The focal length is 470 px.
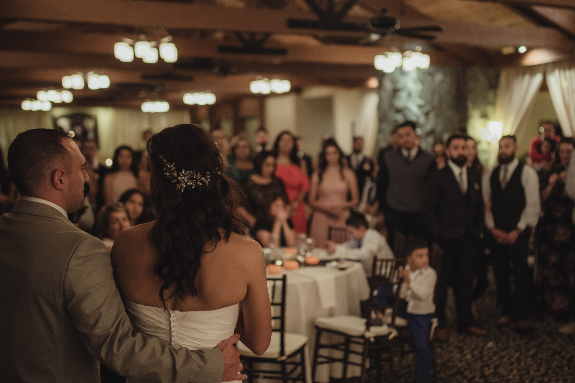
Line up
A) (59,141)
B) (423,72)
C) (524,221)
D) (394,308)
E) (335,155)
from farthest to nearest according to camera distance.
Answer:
(423,72) → (335,155) → (524,221) → (394,308) → (59,141)

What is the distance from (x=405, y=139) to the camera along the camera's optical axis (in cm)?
445

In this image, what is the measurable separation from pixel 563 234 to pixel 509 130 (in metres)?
4.68

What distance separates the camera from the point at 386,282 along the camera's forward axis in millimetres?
2943

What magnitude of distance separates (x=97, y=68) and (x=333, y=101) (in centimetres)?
696

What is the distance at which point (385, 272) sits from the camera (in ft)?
10.0

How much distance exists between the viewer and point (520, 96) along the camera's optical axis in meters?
8.26

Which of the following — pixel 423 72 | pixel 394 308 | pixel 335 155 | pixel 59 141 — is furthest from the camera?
pixel 423 72

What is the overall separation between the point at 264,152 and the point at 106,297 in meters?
3.25

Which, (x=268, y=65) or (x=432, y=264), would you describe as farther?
(x=268, y=65)

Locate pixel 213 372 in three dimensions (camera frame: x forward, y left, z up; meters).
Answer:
(1.33, 0.21, -0.51)

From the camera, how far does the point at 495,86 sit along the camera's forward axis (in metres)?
8.62

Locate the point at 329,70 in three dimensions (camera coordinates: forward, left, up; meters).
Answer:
(9.76, -0.86, 2.50)

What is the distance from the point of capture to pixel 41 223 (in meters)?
1.25

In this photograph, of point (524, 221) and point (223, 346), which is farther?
point (524, 221)

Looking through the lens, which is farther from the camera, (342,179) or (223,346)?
(342,179)

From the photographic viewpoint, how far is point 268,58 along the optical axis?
719 cm

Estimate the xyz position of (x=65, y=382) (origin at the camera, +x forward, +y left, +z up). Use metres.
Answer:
(1.28, 0.60, -0.51)

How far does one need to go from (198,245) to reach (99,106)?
52.9 feet

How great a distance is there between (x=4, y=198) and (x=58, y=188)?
312 cm

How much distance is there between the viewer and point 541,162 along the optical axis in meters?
5.80

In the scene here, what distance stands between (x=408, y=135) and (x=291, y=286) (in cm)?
208

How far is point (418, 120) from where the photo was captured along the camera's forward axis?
28.3 ft
